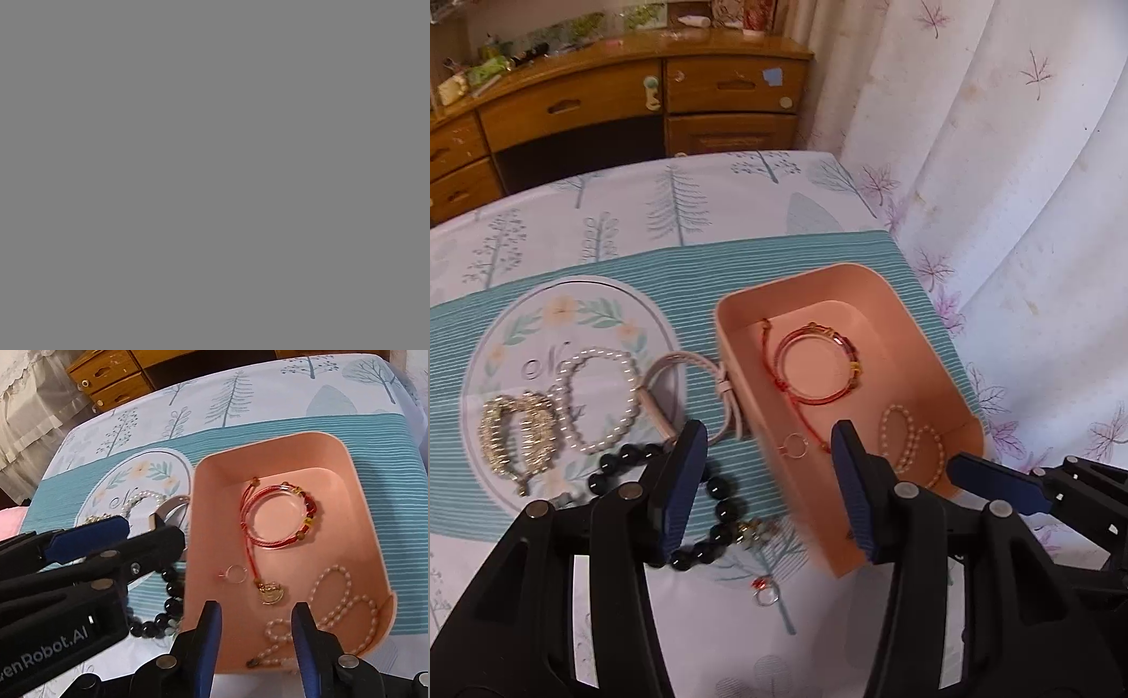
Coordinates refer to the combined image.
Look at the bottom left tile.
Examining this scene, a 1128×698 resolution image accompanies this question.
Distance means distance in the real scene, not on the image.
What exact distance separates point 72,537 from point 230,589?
0.415 feet

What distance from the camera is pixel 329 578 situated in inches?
7.19

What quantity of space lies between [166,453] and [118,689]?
31.1 centimetres

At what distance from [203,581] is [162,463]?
7.72 inches

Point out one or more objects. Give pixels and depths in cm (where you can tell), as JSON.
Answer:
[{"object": "gold pendant", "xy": [272, 595], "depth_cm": 19.3}, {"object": "red cord bracelet", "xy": [279, 517]}, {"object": "pearl strand", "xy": [337, 599]}, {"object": "thin ring", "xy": [236, 574]}, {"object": "pink tray", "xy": [372, 533], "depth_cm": 14.6}]

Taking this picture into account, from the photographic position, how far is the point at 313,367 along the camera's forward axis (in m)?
0.329

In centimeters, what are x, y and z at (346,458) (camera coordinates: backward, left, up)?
(-18.1, -9.8, 5.1)

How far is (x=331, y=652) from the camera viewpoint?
0.077m

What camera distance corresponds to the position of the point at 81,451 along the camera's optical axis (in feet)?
1.569

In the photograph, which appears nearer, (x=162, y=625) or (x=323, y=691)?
(x=323, y=691)

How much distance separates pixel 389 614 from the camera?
0.394 feet

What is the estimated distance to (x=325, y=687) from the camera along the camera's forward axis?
6.3 centimetres

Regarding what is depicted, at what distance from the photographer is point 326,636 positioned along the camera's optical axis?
0.087m

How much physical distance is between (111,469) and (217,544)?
25.1cm

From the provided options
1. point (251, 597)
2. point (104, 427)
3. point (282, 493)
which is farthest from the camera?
point (104, 427)

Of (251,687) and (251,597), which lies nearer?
(251,687)

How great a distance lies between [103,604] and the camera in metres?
0.070

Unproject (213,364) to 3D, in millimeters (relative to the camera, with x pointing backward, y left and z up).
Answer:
(-831, 21, 557)
